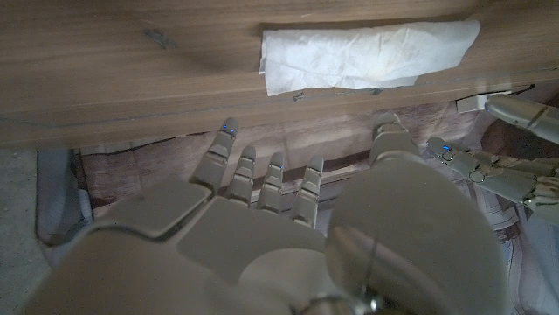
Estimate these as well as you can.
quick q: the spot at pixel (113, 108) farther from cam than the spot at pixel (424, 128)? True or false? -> false
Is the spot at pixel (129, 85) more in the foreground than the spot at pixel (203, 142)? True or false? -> true
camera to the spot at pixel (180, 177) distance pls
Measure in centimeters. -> About 60.1 cm.
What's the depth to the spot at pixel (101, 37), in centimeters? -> About 13.5 cm.
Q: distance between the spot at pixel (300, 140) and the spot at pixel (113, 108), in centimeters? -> Straight line: 46.6 cm.
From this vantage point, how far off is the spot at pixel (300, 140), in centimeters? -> Roughly 63.6 cm from the viewpoint.
